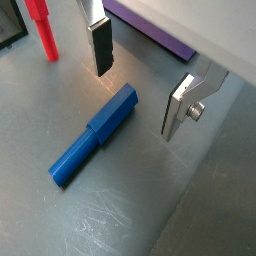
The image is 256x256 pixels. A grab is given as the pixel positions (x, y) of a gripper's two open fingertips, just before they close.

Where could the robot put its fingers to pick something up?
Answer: [[86, 120], [113, 153]]

